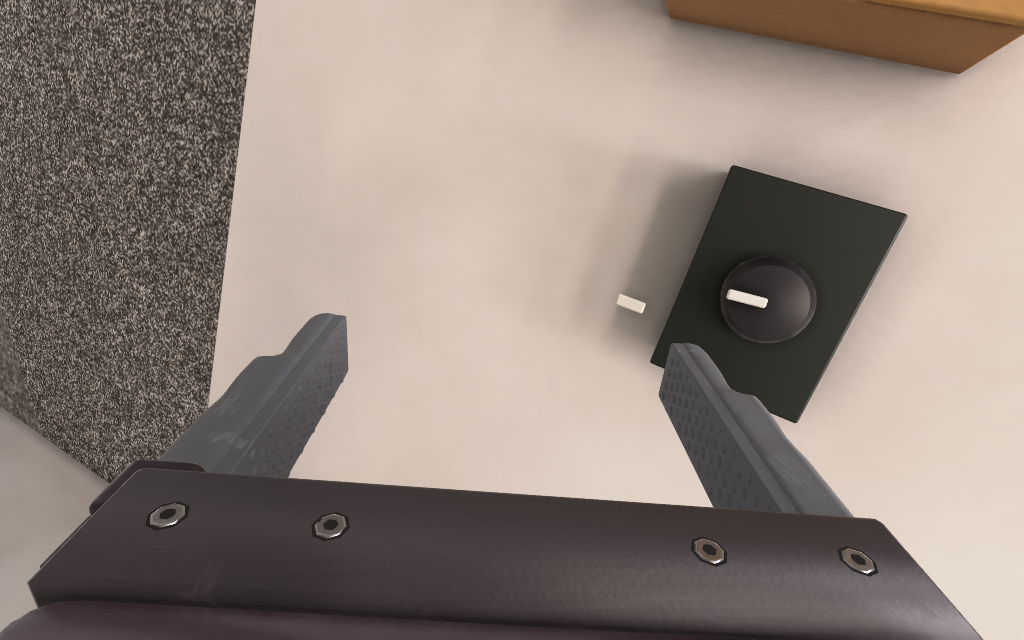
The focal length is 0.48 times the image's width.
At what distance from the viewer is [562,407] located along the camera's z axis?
44.5 cm

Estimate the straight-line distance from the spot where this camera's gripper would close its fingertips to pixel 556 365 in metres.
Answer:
0.281

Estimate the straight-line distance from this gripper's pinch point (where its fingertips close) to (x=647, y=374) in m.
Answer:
0.273

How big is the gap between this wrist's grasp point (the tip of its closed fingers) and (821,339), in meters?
0.245

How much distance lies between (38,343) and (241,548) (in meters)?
2.744

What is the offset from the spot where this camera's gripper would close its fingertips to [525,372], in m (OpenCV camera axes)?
(0.013, 0.035, 0.289)

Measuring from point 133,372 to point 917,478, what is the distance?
88.08 inches

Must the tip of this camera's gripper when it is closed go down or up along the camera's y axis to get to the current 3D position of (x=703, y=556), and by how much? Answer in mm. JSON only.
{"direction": "down", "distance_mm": 20}

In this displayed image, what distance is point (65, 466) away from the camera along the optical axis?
6.771 ft

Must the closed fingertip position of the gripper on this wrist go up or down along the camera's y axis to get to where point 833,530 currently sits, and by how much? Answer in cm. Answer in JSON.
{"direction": "down", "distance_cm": 1.9}

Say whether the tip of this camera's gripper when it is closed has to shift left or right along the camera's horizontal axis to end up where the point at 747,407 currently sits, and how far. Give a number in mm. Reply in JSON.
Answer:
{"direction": "right", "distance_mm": 60}

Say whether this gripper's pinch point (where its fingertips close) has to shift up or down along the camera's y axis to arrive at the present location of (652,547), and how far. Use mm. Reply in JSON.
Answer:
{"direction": "down", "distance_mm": 19}

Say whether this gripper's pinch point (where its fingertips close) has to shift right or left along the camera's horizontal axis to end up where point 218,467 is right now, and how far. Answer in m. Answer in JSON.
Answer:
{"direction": "left", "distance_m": 0.052}

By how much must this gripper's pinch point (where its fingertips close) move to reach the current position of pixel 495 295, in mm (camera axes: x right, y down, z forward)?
(-13, -33, 287)

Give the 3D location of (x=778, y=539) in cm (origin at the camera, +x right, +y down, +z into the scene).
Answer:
(3.8, 3.1, 7.2)

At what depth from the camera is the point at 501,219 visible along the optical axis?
0.436m

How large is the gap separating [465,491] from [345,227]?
0.466 metres

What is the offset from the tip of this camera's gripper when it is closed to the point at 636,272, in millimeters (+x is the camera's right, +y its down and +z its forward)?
(99, -49, 237)

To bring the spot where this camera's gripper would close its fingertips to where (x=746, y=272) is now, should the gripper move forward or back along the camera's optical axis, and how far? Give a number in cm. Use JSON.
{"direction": "forward", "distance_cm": 14.0}

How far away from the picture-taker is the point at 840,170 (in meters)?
0.338
